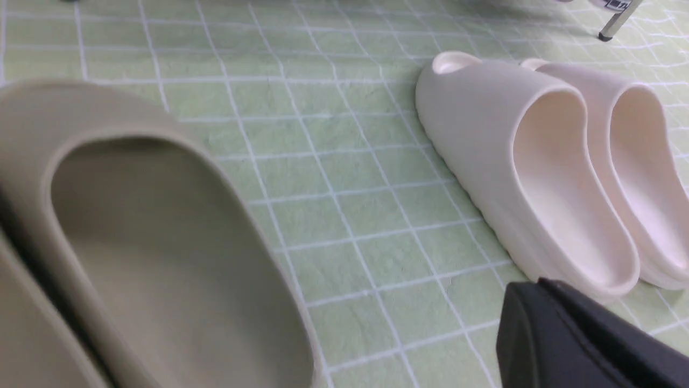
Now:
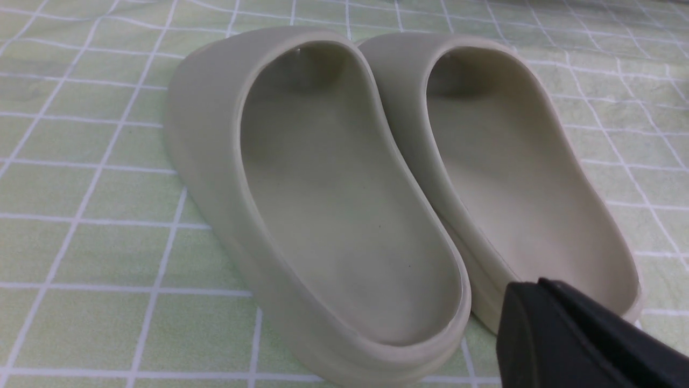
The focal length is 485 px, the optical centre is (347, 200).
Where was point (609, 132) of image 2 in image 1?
[321, 156]
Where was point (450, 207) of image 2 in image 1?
[103, 343]
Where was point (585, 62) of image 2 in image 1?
[302, 68]
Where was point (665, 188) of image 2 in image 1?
[368, 215]
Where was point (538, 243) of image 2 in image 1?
[224, 337]
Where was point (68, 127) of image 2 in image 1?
out of view
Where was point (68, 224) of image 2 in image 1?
out of view
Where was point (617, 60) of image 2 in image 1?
[333, 63]
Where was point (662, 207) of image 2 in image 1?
[364, 239]
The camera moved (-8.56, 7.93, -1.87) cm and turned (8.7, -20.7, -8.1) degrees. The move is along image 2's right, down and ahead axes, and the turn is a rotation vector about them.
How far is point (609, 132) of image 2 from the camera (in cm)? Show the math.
Same point in image 1: (321, 156)
Lens distortion: small
Corrected for the turn = (321, 156) rotated by (-8.7, 20.7, 8.1) degrees = (502, 240)
Parallax in y = 240 − 132 = 108 px
Pixels from centre = 240 − 200 = 40 px
Depth = (focal length × move down − pixels from centre × move ahead) ÷ parallax = (485 × 7.93 − 40 × (-1.87)) ÷ 108 = (3846.05 − (-74.8)) ÷ 108 = 3920.85 ÷ 108 = 36.3 cm
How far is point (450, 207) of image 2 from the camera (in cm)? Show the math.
Same point in image 1: (103, 343)
Lens distortion: small
Corrected for the turn = (103, 343) rotated by (-8.7, 20.7, 8.1) degrees = (268, 384)
Parallax in x = 268 − 450 = -182 px
Pixels from centre = 268 − 347 = -79 px
Depth = (focal length × move right − pixels from centre × move ahead) ÷ parallax = (485 × (-8.56) − (-79) × (-1.87)) ÷ (-182) = (-4151.6 − 147.73) ÷ (-182) = -4299.33 ÷ (-182) = 23.6 cm
